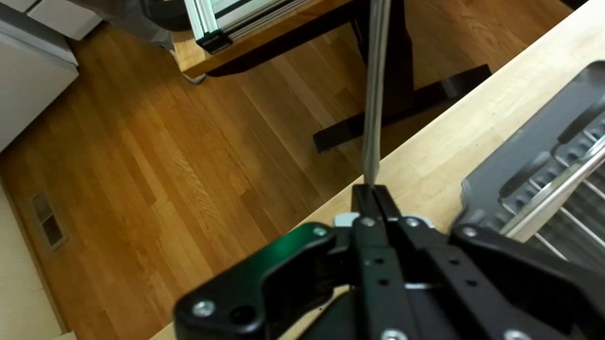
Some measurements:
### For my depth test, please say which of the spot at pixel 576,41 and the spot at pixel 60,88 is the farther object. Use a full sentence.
Depth comparison of the spot at pixel 576,41 and the spot at pixel 60,88: the farther is the spot at pixel 60,88.

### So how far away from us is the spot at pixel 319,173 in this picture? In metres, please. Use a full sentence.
The estimated depth of the spot at pixel 319,173 from the camera is 1.38 m.

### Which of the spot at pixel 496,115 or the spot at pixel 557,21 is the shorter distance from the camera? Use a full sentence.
For the spot at pixel 496,115 versus the spot at pixel 557,21, closer to the camera is the spot at pixel 496,115.

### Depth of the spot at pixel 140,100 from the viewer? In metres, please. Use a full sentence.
Measured from the camera, the spot at pixel 140,100 is 1.72 m away.

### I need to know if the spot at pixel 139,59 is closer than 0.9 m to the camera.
no

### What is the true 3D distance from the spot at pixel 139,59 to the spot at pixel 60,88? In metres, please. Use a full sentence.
In the real scene, the spot at pixel 139,59 and the spot at pixel 60,88 are separated by 0.45 m, point to point.

